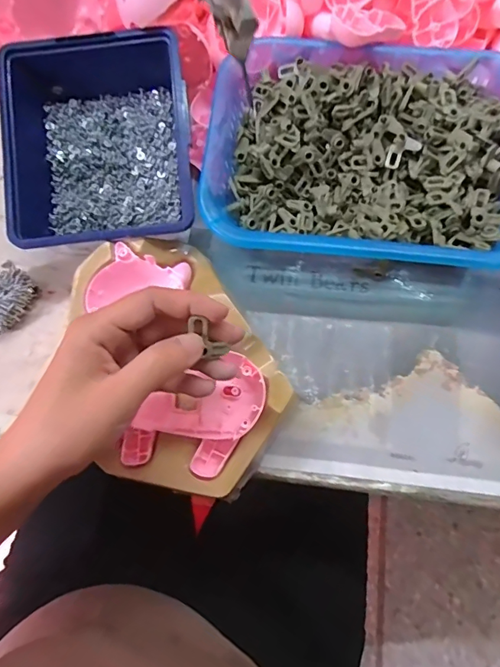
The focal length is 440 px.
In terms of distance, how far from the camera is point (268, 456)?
0.35m

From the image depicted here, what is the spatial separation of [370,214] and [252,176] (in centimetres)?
9.9

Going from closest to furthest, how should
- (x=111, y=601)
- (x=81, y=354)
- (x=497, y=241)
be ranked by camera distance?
(x=81, y=354) < (x=497, y=241) < (x=111, y=601)

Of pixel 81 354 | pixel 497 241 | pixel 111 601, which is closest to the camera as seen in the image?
pixel 81 354

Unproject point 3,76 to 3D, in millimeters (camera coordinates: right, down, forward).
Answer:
(-193, -202, 348)

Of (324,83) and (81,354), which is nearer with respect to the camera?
(81,354)

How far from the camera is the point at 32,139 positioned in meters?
0.37

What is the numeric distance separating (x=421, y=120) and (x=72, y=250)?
31.0 centimetres

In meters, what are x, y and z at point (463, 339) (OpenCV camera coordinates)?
(0.177, 0.005, 0.361)

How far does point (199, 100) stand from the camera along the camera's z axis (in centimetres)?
39.8

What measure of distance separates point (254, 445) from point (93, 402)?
12.8cm

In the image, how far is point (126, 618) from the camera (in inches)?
13.71

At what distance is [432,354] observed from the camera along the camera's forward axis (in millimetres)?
352

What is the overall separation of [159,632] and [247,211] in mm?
331

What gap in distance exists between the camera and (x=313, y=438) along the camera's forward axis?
350mm

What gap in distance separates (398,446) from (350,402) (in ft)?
0.16

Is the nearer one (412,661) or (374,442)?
(374,442)

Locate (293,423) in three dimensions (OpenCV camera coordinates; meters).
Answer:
(0.035, 0.071, 0.352)

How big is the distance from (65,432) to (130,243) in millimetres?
164

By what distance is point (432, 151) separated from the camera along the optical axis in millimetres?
347

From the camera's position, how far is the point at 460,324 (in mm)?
364

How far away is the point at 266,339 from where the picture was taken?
0.37 meters

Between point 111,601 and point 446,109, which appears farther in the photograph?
point 111,601
